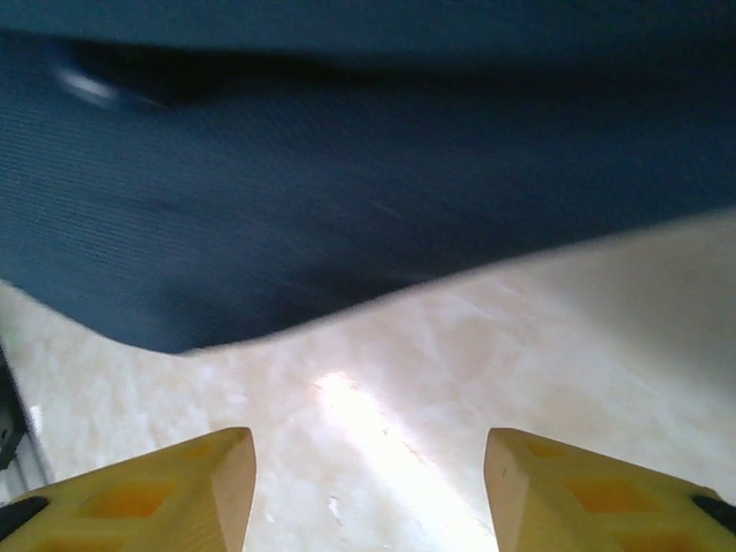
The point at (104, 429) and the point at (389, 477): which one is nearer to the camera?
the point at (389, 477)
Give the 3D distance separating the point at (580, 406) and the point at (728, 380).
4.3 cm
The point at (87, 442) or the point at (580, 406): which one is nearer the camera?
the point at (580, 406)
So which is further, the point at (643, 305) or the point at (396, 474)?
the point at (396, 474)
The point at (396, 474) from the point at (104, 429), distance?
23.8 cm
